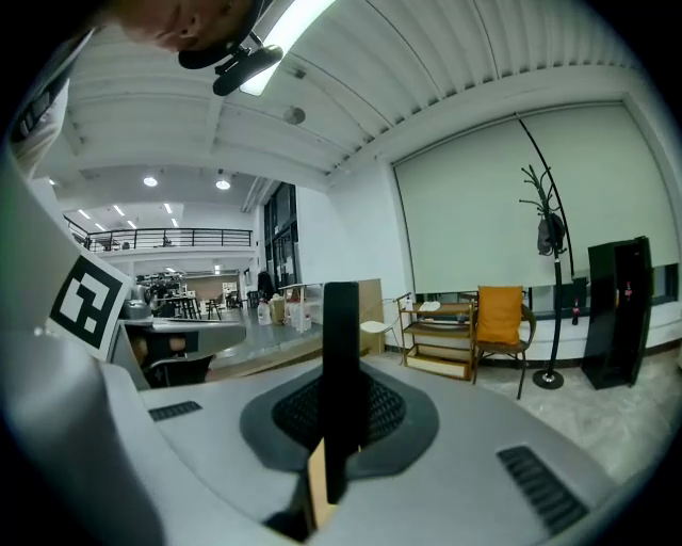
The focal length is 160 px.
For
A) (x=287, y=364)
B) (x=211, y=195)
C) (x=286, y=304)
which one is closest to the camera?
(x=287, y=364)

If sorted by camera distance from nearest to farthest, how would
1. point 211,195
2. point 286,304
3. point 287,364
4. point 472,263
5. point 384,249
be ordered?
point 472,263, point 287,364, point 384,249, point 286,304, point 211,195

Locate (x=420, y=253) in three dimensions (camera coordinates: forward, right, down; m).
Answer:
(1.843, 0.945, -0.291)

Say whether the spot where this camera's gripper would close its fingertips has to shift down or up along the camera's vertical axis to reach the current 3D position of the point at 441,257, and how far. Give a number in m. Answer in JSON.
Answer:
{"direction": "up", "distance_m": 0.275}

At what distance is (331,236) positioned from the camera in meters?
2.748

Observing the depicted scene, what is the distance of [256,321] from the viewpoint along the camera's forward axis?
344.5cm

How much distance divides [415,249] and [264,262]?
6.026m

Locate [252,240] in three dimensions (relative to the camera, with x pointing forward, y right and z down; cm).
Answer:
(662.7, -411.6, -165.7)

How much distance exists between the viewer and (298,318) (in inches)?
98.13

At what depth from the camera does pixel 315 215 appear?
120.96 inches

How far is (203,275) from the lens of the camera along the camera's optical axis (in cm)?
549.0

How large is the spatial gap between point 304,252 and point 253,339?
2026 millimetres

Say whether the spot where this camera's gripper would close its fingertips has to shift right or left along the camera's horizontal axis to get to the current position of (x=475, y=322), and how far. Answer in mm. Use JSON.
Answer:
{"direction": "right", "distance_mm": 1177}

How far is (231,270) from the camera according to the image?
6.319 meters

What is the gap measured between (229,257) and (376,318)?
22.154ft

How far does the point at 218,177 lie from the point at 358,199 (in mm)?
5670

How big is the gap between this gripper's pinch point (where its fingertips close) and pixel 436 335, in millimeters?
1530

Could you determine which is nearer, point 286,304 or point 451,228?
point 451,228

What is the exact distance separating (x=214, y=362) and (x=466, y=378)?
265.8 cm

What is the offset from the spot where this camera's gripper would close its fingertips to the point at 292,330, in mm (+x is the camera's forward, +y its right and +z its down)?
(2493, -851, 850)

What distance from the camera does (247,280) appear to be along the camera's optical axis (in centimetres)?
660.2

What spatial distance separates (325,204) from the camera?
2.827m

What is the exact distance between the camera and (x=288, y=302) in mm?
3008

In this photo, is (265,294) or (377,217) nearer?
(377,217)

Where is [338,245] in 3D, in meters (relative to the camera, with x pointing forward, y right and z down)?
(2.637, -0.077, -0.519)

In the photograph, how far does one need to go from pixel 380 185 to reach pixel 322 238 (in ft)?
4.670

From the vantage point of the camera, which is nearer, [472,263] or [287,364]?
[472,263]
